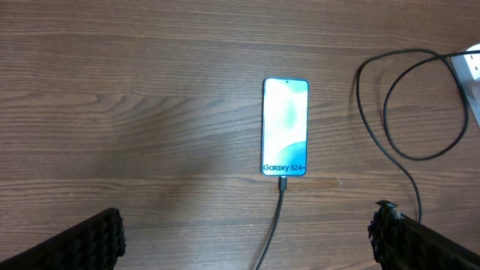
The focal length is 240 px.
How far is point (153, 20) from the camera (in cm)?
36.6
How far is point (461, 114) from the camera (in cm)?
46.4
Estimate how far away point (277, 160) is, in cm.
39.4
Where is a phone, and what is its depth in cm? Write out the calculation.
Pixel: (286, 91)
Edges: (283, 175), (286, 79)
Apparent size = √((286 − 283)² + (175 − 79)²) = 96 px
True size ≈ 15.5 cm
Depth = focal length × true size ÷ apparent size = 240 × 15.5 ÷ 96 = 38.8 cm
